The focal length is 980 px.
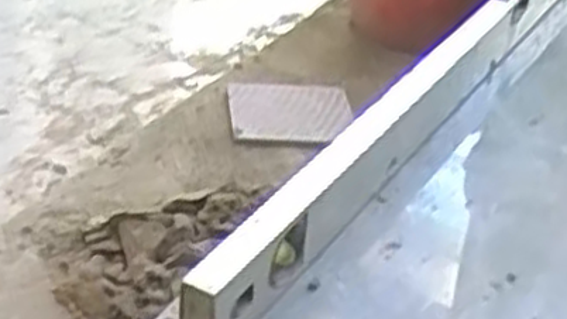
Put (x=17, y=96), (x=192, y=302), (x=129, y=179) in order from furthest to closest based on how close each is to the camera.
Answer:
(x=17, y=96) > (x=129, y=179) > (x=192, y=302)

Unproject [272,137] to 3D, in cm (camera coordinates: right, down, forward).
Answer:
(-1.2, -2.4, 109.2)

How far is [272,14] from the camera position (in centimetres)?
185.0

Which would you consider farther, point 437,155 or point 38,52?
point 38,52

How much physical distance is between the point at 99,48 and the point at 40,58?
0.110m

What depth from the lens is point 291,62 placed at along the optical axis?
1.249 meters

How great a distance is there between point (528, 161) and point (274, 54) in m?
0.598

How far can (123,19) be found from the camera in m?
1.678

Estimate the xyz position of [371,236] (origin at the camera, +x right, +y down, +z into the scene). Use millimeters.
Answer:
(55, 48, 631)

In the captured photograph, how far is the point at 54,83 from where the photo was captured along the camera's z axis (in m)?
1.478

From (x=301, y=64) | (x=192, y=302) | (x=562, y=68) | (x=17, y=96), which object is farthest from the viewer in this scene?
(x=17, y=96)

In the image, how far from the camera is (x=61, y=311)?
0.849 metres

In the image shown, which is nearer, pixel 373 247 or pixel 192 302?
pixel 192 302

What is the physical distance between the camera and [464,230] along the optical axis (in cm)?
62.6

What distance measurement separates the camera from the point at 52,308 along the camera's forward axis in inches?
33.50

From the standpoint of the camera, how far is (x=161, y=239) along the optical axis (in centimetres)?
87.7

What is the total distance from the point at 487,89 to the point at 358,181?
0.822 ft

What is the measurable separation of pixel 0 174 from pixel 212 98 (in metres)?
0.330

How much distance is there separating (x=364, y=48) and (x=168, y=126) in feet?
1.034

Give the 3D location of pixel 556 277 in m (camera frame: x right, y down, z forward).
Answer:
(0.160, 0.069, 0.598)

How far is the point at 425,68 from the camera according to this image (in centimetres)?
69.8

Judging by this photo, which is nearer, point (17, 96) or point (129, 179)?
point (129, 179)
